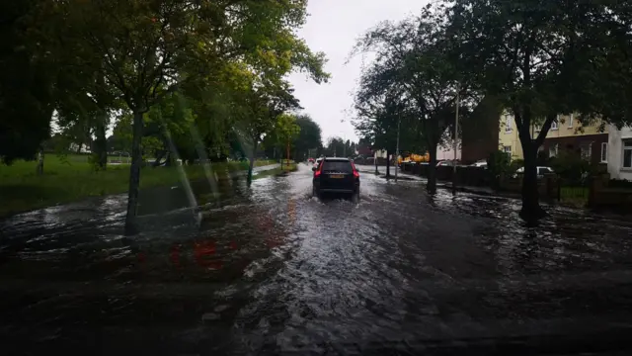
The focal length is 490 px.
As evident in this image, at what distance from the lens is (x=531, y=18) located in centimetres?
1308

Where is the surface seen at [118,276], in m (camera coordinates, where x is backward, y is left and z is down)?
(-6.88, 2.77, 1.38)

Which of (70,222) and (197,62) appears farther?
(70,222)

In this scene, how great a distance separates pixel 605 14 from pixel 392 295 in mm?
11576

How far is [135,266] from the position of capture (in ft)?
24.6

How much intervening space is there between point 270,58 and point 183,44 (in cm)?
339

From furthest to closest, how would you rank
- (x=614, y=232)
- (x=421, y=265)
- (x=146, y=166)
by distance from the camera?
(x=146, y=166) > (x=614, y=232) > (x=421, y=265)

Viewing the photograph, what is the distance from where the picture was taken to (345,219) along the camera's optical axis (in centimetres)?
1334

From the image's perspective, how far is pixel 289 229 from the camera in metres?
11.3

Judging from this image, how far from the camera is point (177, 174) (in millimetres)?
31141

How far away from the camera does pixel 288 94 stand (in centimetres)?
3603

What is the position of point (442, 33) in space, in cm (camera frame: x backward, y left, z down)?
(-1659, -431, -492)

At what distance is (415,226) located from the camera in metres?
12.4

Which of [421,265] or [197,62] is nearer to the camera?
[421,265]

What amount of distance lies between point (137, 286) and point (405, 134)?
125 ft

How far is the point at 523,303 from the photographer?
19.1ft

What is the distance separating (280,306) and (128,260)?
357cm

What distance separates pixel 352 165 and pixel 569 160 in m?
13.5

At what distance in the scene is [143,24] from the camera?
8594 millimetres

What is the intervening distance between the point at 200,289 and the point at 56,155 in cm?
1015

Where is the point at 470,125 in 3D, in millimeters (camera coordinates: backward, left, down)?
(-31047, -9824, -3358)

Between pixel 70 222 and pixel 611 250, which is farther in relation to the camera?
pixel 70 222

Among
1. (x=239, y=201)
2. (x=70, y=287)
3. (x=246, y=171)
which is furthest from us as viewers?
(x=246, y=171)
